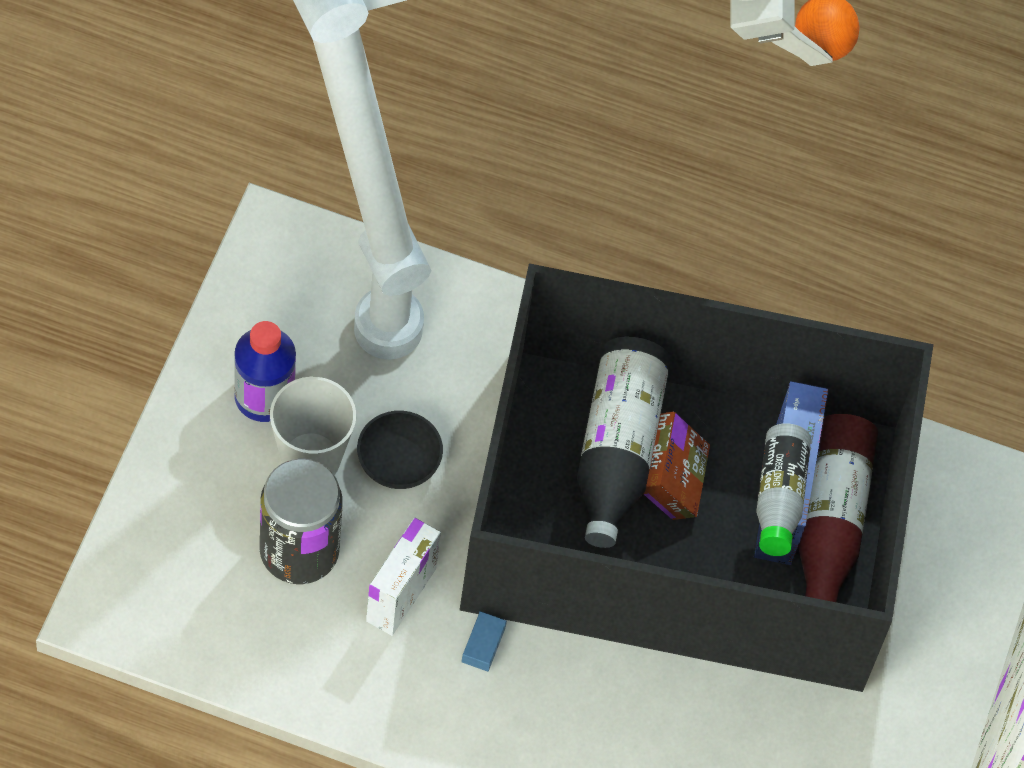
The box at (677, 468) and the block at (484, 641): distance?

0.8 ft.

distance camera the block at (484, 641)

11.1 ft.

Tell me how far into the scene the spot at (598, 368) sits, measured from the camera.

11.7 ft.

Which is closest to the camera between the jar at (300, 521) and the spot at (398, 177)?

The jar at (300, 521).

